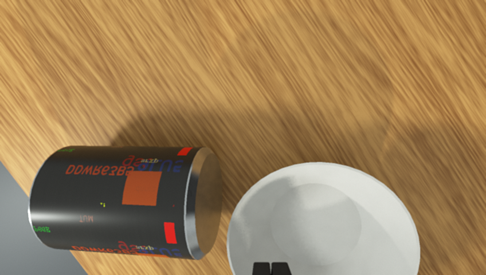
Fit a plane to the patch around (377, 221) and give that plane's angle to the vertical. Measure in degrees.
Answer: 35
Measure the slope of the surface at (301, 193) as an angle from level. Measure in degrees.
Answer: 0
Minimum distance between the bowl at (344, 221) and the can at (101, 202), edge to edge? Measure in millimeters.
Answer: 11
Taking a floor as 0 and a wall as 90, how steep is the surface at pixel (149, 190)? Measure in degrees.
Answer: 33
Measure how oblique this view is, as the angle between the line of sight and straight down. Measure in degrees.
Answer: 15
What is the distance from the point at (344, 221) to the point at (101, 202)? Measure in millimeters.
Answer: 165
